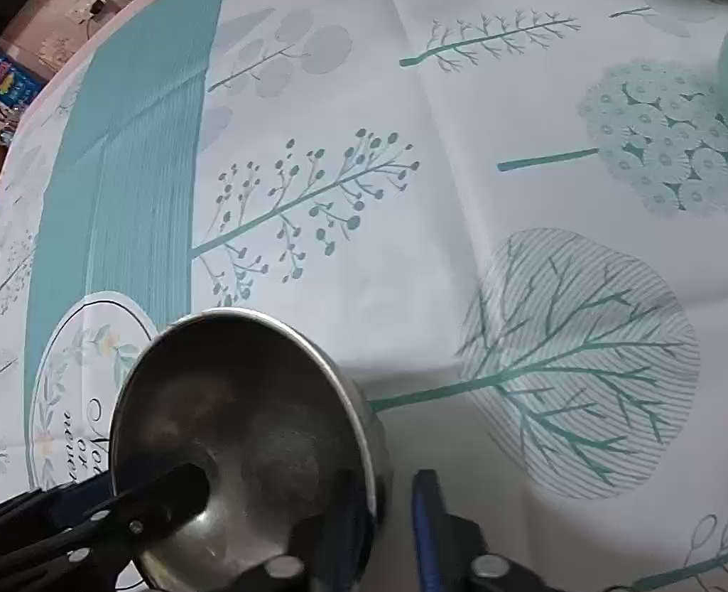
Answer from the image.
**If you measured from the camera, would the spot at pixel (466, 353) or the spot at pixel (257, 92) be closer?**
the spot at pixel (466, 353)

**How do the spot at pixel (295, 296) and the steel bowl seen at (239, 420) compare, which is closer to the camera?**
the steel bowl seen at (239, 420)

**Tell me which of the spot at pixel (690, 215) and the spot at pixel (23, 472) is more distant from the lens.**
the spot at pixel (23, 472)

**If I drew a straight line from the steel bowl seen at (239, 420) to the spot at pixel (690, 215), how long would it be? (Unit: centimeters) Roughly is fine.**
around 18 cm

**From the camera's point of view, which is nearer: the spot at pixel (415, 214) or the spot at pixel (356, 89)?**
the spot at pixel (415, 214)

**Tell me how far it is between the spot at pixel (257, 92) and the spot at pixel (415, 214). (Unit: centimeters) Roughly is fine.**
around 14 cm

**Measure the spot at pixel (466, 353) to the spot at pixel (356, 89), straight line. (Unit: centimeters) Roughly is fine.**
around 14 cm

